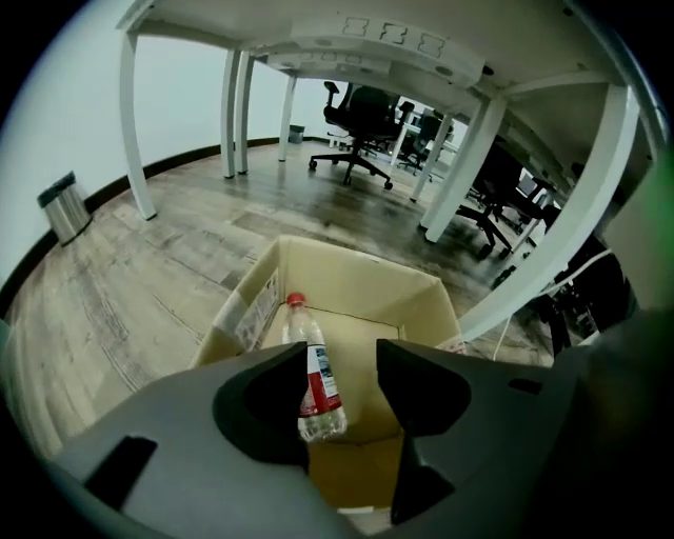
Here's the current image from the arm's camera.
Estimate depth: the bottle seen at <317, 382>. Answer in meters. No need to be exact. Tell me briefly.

Maybe 0.18 m.

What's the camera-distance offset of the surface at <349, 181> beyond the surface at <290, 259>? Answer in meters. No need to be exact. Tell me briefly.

Roughly 0.75 m farther from the camera.

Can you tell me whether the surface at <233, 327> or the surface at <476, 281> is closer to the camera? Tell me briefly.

The surface at <233, 327>, by the look of it.

